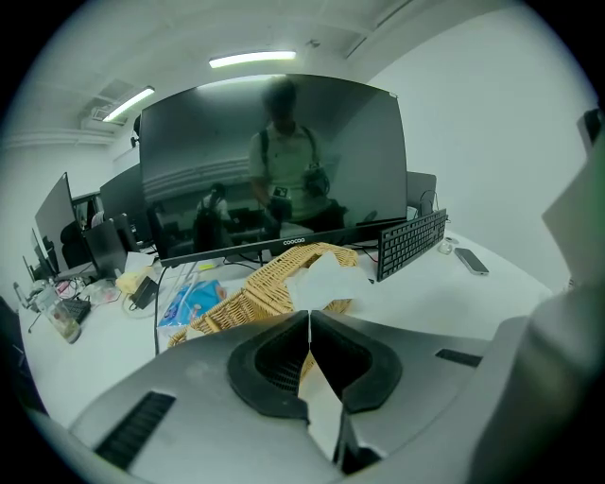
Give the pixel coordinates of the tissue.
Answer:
(327, 276)

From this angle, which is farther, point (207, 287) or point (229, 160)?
point (207, 287)

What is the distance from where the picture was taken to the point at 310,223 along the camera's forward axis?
285 millimetres

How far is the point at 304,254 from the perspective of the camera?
0.267 meters

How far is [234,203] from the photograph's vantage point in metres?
0.243

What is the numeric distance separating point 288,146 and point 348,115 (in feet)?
0.490

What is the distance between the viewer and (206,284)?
0.274 m

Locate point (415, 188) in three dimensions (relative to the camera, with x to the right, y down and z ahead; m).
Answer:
(0.384, -0.184, 0.409)

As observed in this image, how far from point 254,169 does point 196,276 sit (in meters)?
0.258

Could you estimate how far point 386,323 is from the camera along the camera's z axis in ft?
0.716

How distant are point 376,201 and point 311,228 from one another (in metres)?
0.166

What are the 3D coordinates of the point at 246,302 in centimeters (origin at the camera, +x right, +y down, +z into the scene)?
(-9.3, 9.6, 20.5)

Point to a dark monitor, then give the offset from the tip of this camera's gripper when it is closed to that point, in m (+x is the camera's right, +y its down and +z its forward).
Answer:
(273, 162), offset (-0.065, -0.197, 0.126)

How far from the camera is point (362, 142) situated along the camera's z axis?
257 millimetres

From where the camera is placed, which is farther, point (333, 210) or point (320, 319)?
point (333, 210)

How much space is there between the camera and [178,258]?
0.791 ft

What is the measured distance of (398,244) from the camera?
304 millimetres

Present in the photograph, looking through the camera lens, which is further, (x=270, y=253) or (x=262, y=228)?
(x=270, y=253)

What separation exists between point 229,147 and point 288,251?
225 mm
